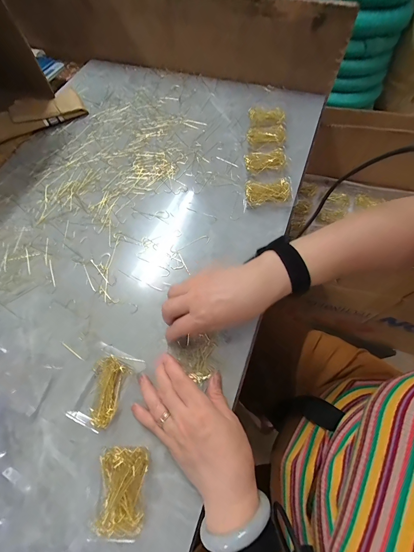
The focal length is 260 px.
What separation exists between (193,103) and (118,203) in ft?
1.07

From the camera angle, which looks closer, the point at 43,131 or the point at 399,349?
the point at 43,131

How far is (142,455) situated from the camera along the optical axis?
287 millimetres

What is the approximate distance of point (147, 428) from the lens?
29.6 centimetres

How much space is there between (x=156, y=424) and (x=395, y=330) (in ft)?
2.45

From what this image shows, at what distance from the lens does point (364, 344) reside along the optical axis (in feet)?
3.01

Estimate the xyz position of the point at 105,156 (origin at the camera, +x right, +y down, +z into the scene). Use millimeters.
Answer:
(-203, -240, 525)

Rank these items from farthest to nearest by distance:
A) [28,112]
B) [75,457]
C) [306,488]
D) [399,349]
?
1. [399,349]
2. [28,112]
3. [306,488]
4. [75,457]

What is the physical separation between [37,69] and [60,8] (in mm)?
260

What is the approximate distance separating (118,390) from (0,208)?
40.5 centimetres

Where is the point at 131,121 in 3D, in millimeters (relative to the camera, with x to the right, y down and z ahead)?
(-165, -336, 572)

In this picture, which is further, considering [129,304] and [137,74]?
[137,74]

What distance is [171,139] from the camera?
0.54 m

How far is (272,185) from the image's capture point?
0.43 metres

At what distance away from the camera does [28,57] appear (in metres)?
0.54

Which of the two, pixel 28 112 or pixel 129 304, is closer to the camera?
pixel 129 304

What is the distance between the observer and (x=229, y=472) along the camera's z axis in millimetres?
242

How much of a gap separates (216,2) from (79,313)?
636mm

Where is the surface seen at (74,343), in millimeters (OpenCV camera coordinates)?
(-178, 90, 352)

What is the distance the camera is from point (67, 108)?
57.7 centimetres

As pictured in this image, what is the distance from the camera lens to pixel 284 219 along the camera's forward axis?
0.42 m

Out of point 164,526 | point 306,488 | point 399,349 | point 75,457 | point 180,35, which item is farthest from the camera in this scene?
point 399,349

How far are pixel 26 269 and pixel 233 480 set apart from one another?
1.320 feet
